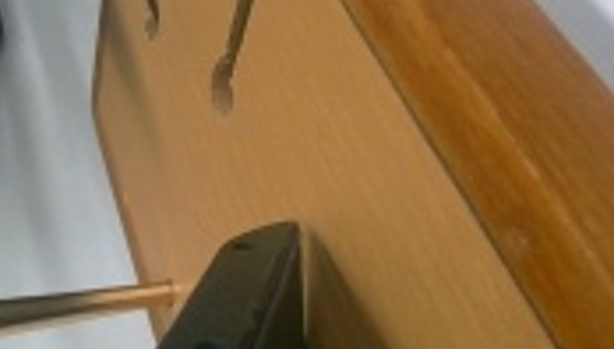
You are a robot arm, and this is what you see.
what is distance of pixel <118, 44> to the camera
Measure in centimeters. 21.6 cm
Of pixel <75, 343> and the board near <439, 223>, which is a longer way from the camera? pixel <75, 343>
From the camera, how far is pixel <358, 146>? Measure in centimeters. 8.8 cm
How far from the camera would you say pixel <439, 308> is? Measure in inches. 3.0 in
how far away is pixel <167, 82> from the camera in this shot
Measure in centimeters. 18.1 cm
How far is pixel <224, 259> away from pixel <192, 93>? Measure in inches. 3.1 in
